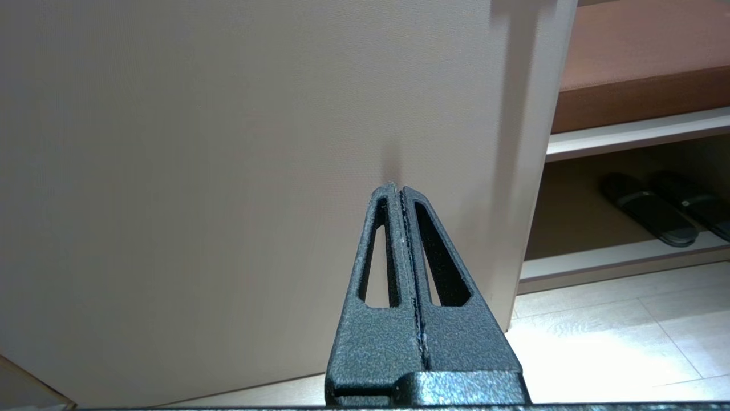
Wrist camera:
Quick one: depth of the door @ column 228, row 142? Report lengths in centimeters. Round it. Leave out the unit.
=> 45
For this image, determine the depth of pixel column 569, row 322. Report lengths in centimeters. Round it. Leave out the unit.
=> 82
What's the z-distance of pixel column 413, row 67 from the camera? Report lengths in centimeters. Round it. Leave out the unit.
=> 42
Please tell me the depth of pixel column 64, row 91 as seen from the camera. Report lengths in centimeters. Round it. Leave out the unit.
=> 39
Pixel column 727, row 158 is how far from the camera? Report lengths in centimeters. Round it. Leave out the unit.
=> 90
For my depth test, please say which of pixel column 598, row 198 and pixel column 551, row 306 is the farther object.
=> pixel column 598, row 198
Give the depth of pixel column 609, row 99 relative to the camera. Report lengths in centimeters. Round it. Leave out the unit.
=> 63
